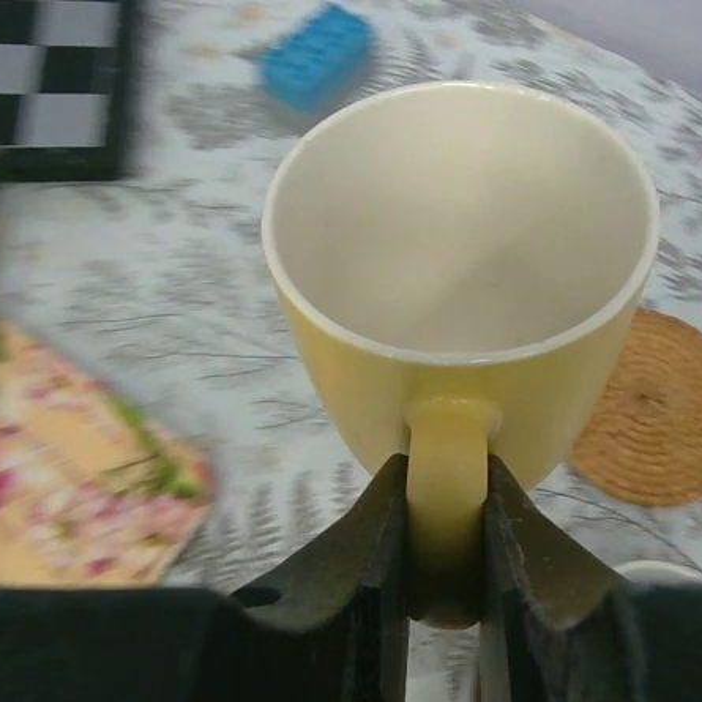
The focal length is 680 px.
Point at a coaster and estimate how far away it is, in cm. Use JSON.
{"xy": [664, 407], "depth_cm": 34.3}
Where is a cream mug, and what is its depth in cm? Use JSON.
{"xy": [459, 283], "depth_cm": 18.6}
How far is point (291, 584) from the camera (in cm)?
7.9
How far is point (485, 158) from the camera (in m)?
0.17
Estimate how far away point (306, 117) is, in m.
0.39
